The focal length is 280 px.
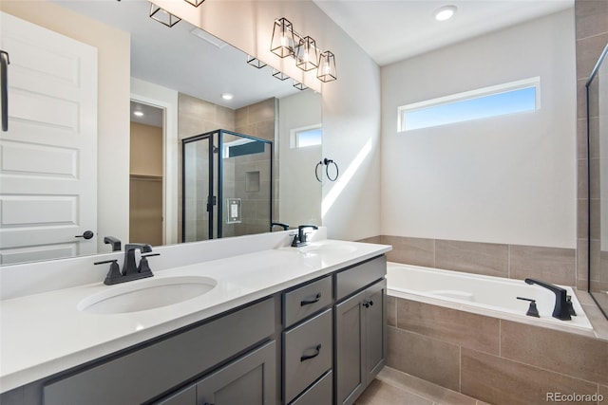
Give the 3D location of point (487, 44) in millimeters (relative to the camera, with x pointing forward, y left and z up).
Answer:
(2553, -1698, 1466)

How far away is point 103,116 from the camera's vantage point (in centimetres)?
108

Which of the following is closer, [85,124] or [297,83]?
[85,124]

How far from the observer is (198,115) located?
1.43m

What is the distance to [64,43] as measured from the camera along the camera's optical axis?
0.98 metres

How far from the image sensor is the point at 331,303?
1350 millimetres

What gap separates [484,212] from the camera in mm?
2570

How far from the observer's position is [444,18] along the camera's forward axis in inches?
91.1

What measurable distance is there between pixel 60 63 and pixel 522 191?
10.3 feet

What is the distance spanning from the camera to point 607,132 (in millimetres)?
1820

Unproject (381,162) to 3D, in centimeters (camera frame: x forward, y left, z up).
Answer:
(317, -89, 46)

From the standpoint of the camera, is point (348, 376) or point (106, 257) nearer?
point (106, 257)

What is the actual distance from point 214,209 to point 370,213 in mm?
1912

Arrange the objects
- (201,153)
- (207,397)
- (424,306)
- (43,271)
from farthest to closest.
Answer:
1. (424,306)
2. (201,153)
3. (43,271)
4. (207,397)

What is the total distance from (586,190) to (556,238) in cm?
43

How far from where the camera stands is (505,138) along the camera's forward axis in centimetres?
246

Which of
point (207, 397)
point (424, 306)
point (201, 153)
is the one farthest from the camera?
point (424, 306)

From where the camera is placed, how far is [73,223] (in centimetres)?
102

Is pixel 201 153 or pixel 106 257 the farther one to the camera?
pixel 201 153

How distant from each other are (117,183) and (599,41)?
3.31m

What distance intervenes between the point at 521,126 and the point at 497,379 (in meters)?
2.01

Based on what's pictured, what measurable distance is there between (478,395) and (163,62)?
2575 millimetres

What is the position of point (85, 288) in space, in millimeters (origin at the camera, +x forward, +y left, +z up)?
(966, 763, -302)
